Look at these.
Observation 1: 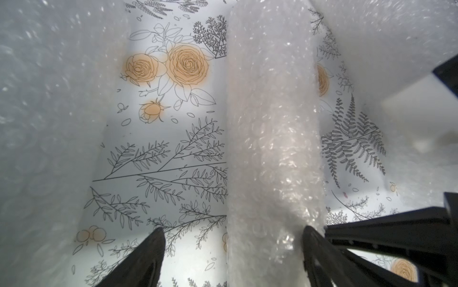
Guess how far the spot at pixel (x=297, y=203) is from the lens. 97 millimetres
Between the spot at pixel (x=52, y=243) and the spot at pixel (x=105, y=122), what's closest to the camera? the spot at pixel (x=52, y=243)
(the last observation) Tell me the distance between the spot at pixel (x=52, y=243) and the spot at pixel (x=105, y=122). 81 millimetres
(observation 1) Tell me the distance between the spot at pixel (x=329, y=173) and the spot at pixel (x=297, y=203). 110 millimetres
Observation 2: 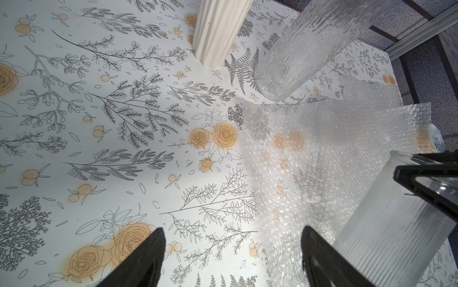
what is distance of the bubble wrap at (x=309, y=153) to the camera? 313 millimetres
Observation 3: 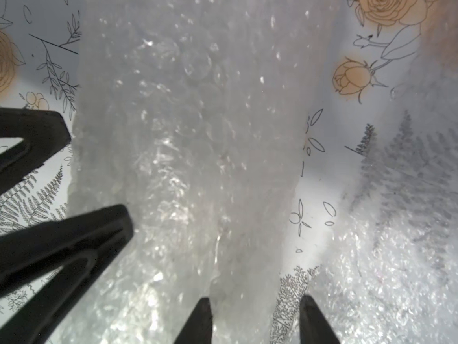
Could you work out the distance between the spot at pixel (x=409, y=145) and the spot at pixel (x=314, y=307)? 97 millimetres
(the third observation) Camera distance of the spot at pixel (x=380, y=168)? 137 millimetres
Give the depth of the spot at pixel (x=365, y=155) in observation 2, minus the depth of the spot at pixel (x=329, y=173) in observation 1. 184 millimetres
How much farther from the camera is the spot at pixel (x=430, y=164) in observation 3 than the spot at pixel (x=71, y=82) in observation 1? 42 millimetres
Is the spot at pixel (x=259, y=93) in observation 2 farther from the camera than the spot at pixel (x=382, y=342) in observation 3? yes
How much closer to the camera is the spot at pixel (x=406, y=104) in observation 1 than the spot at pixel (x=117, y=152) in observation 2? 39 millimetres
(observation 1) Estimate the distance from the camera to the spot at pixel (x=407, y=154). 168 millimetres
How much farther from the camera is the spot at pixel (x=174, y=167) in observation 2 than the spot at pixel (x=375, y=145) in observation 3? 79 millimetres
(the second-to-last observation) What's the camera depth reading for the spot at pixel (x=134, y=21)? 239 millimetres
